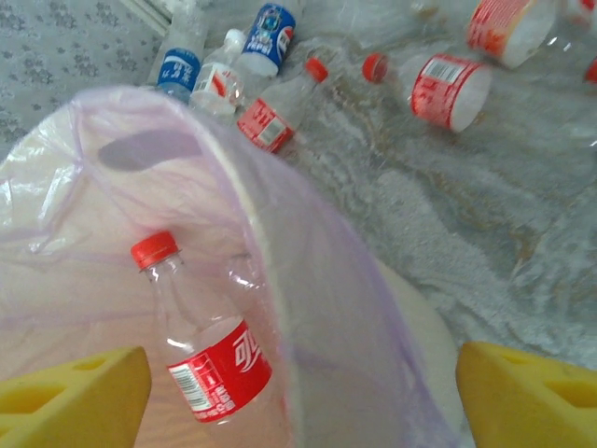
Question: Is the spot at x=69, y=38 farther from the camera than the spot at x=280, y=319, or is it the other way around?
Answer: The spot at x=69, y=38

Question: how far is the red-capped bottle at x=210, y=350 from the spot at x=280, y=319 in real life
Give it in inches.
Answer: Approx. 7.1in

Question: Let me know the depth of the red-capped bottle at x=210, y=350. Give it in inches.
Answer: Approx. 9.3in

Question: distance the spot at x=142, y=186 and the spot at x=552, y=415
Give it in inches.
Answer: Approx. 9.0in

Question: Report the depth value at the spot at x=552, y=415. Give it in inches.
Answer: Approx. 2.4in

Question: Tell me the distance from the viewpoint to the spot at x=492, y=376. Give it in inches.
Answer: Approx. 3.1in

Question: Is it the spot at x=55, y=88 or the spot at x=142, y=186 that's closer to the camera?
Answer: The spot at x=142, y=186

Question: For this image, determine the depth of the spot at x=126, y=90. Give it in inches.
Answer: Approx. 5.3in

